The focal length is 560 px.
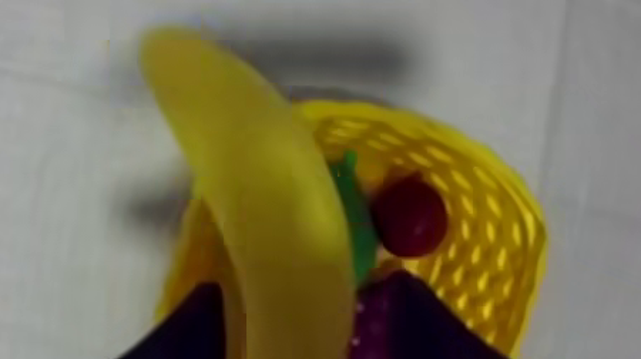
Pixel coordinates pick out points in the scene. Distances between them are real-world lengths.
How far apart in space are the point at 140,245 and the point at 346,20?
19.3 cm

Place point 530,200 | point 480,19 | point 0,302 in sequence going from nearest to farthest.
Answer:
point 530,200, point 0,302, point 480,19

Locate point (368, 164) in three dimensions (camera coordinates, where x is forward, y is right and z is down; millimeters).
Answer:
(326, 28, -9)

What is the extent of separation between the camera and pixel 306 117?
0.24m

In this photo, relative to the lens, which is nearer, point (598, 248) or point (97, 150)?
point (97, 150)

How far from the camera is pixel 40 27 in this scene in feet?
1.04

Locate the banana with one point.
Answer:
(262, 245)

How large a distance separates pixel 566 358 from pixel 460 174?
19.4 centimetres

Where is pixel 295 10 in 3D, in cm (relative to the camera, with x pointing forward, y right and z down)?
(34.4, -1.6, -10.8)

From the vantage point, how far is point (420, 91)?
357 millimetres

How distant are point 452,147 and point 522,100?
14.7 centimetres

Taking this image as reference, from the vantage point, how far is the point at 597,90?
38.1cm

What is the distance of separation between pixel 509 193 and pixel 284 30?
172 millimetres

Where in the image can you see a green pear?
[352,217]

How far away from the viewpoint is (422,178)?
32.3 centimetres

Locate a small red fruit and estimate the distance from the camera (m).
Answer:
(410, 217), 0.316 m

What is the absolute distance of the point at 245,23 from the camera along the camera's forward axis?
0.34 meters

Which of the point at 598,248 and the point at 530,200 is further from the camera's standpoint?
the point at 598,248

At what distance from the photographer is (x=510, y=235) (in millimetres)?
287

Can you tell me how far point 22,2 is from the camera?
0.31 metres

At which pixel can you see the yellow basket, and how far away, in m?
(506, 210), 0.282 m
